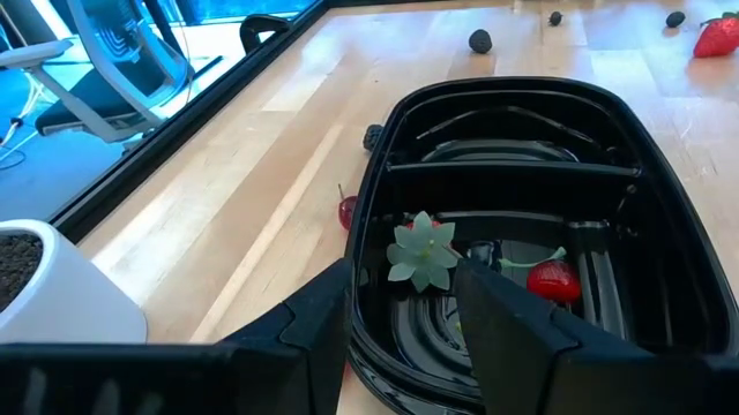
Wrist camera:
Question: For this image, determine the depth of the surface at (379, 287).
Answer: around 0.192 meters

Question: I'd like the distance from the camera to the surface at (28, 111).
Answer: around 2.051 meters

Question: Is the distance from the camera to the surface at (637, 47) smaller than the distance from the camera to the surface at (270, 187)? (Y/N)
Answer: N

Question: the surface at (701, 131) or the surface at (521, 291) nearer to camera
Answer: the surface at (521, 291)

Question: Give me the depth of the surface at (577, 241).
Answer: around 0.215 meters

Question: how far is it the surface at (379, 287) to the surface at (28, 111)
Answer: around 2.731 meters

